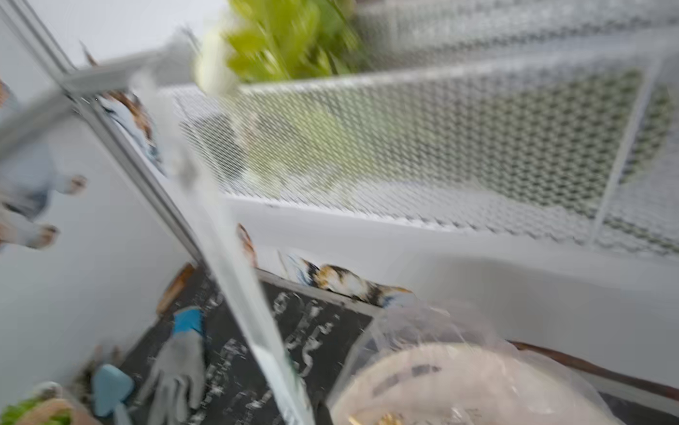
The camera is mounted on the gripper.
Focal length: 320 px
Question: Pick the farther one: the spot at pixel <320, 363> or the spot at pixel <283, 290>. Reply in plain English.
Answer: Probably the spot at pixel <283, 290>.

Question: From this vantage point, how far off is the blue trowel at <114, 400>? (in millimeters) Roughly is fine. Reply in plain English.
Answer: It's about 539 millimetres away.

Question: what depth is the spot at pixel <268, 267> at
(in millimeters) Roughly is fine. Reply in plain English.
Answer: 698 millimetres or so.

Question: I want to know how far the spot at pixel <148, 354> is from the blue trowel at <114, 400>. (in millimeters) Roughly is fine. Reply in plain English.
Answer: Somewhere around 92 millimetres.

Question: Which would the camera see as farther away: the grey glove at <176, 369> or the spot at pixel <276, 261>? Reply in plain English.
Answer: The spot at pixel <276, 261> is further.

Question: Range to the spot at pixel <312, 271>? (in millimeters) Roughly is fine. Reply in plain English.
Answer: Depth: 624 millimetres.

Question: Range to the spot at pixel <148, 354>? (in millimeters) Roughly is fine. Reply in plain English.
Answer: That's 613 millimetres.

